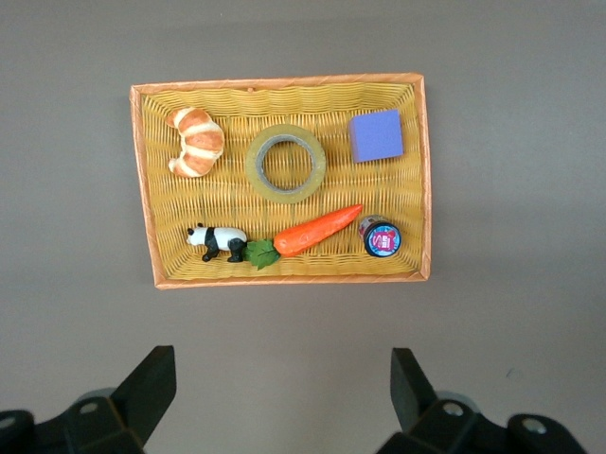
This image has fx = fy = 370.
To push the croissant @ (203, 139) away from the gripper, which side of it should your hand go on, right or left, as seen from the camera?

Right

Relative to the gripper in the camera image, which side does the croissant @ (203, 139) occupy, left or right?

Left

